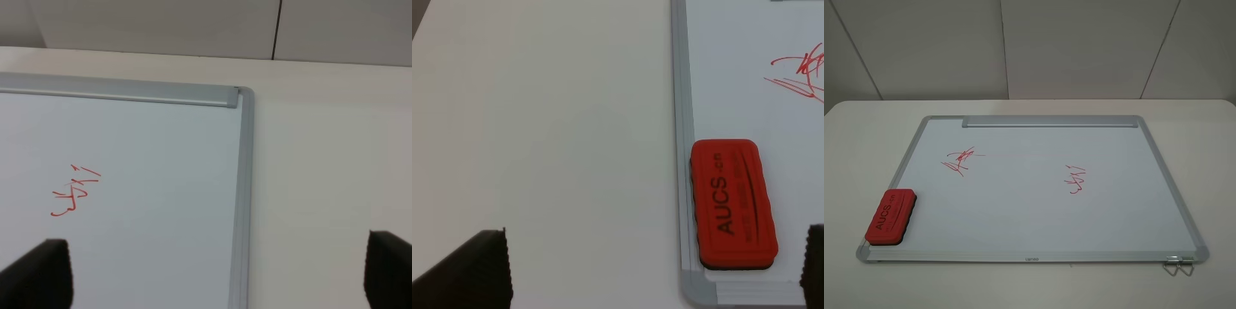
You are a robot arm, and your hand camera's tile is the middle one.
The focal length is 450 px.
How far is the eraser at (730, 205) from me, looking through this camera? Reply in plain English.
The distance between the lens and the eraser at (730, 205) is 335 mm.
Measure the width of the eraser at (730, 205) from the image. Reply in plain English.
The eraser at (730, 205) is roughly 55 mm across.
